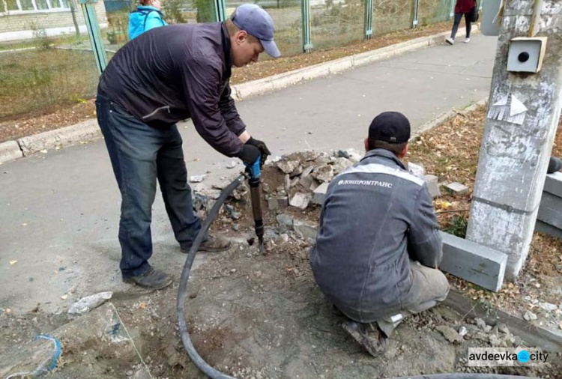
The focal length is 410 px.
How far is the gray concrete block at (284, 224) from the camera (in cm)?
356.4
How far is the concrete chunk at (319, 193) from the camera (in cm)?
360.9
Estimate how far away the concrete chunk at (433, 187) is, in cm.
361.7
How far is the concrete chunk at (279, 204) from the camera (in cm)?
381.4
